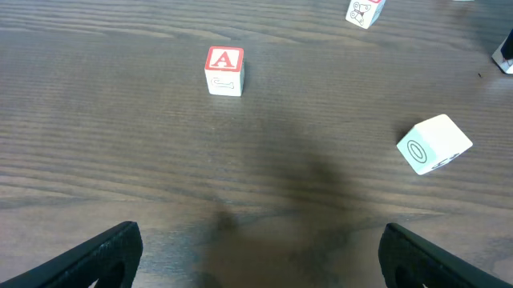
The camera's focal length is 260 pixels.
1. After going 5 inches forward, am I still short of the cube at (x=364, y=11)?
yes
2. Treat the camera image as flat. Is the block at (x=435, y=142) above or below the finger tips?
above
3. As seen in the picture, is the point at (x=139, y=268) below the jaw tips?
yes
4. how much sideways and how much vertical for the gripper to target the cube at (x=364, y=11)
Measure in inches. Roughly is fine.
5 inches to the right, 3 inches up
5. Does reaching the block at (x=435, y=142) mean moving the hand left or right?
right
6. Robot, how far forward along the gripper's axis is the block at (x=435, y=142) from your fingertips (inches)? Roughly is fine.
4 inches
